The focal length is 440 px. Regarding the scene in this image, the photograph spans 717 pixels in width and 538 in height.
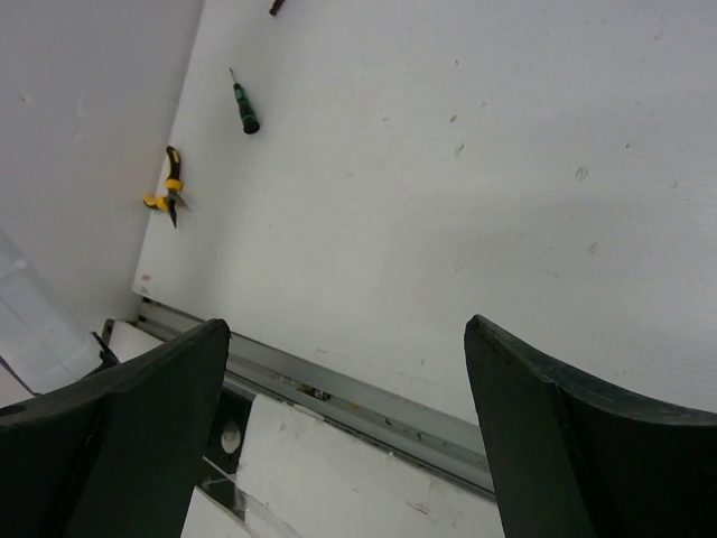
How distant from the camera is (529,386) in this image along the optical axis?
3.68 inches

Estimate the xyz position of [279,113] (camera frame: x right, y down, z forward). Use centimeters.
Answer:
(-9.0, -17.6, 49.1)

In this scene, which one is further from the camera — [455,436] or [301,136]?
[301,136]

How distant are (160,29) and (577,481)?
81.9 centimetres

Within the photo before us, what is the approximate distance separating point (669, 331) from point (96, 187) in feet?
2.322

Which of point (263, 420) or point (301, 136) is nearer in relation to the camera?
point (263, 420)

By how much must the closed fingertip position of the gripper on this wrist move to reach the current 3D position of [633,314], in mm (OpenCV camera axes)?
(144, 2, 74)

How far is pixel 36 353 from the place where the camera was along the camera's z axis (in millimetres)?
332

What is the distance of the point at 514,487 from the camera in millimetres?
104

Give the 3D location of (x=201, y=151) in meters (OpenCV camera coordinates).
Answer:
(-0.221, -0.167, 0.611)

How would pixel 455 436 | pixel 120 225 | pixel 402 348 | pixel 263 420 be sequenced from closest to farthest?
1. pixel 455 436
2. pixel 402 348
3. pixel 263 420
4. pixel 120 225

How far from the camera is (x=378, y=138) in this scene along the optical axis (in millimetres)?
376

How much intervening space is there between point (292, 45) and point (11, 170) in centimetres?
40.7

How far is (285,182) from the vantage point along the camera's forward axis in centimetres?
45.7

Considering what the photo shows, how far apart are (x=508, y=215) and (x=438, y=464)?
165 mm

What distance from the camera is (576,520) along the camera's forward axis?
75 mm

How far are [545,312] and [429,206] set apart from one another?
11.5cm

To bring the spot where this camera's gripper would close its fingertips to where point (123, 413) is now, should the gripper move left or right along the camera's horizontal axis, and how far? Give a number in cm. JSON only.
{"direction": "left", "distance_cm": 4.1}

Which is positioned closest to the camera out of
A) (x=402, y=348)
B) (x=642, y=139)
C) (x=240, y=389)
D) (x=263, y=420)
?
(x=642, y=139)

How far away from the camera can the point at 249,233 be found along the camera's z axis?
485mm

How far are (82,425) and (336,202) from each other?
13.22 inches

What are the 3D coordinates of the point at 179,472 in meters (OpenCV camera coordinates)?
(-0.046, 0.050, 0.111)

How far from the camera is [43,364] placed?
0.336m

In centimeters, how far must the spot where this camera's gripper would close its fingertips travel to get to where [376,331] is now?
18.9

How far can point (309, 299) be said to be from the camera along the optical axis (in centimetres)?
39.5

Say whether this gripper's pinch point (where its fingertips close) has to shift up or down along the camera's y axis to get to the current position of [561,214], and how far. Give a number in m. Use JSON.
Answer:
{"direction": "up", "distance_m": 0.053}

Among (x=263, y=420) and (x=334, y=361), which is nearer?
(x=334, y=361)
